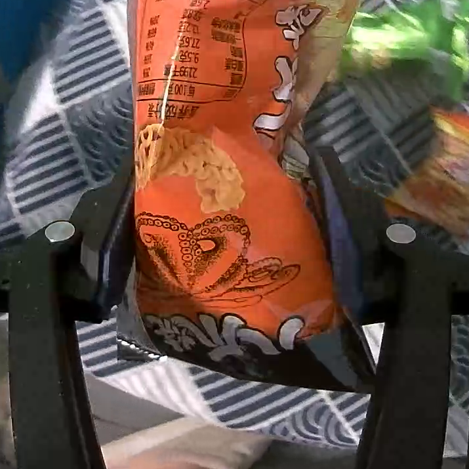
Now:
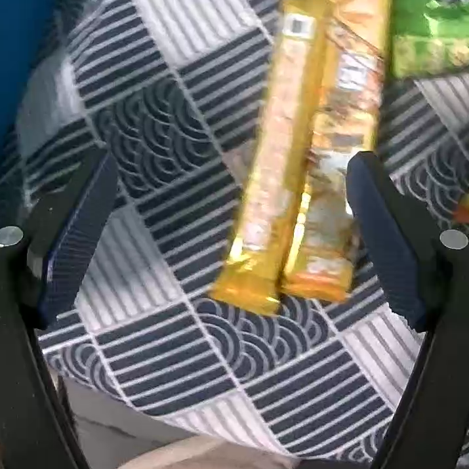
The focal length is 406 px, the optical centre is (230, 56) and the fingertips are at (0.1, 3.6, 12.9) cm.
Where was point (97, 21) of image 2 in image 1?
[74, 32]
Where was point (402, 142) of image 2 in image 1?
[332, 140]
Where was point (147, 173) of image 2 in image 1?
[108, 160]
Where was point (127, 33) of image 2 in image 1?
[97, 43]
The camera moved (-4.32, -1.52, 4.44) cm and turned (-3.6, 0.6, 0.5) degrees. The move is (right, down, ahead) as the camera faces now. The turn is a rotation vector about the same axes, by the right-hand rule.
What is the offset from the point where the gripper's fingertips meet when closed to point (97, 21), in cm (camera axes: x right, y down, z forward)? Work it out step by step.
In image 1: (74, 32)
Lens distortion: too large to triangulate
Depth by eye ≈ 30.4 cm
Right of the camera ≈ -10.4 cm
Down from the camera ≈ -2.7 cm
Offset = (right, down, depth) - fingertips = (-10.4, -2.7, 30.4) - (0.1, 3.6, 12.9) = (-10.5, -6.3, 17.5) cm
Would the fingertips close on that exact spot? no
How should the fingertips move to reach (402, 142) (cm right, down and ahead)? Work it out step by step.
In image 1: (332, 140)
Lens distortion: too large to triangulate
Depth by eye ≈ 25.9 cm
Right of the camera ≈ 11.9 cm
Down from the camera ≈ 6.0 cm
Offset = (right, down, depth) - fingertips = (11.9, 6.0, 25.9) - (0.1, 3.6, 12.9) = (11.8, 2.4, 13.0) cm
Would the fingertips close on that exact spot? no
